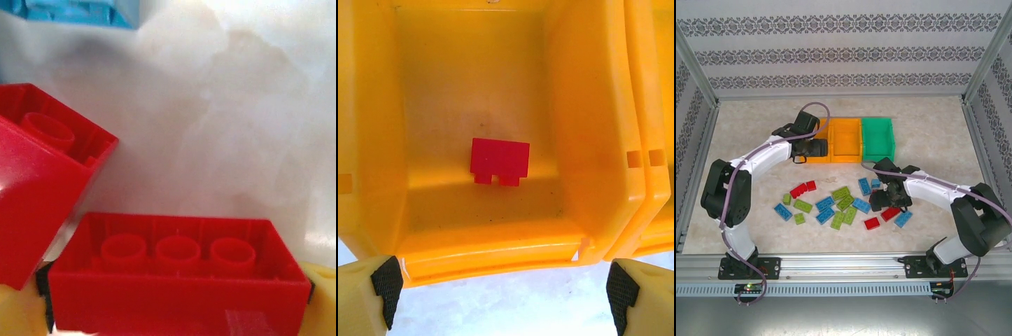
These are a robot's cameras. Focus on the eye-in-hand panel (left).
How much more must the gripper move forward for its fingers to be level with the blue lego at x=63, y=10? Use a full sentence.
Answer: Looking down the gripper's axis, the fingertips are behind the blue lego at x=63, y=10 by 1.3cm.
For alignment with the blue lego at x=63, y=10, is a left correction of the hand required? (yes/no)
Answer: yes
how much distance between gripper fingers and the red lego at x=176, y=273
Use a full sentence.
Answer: Distance from the claw tips to the red lego at x=176, y=273 is estimated at 2.0cm.
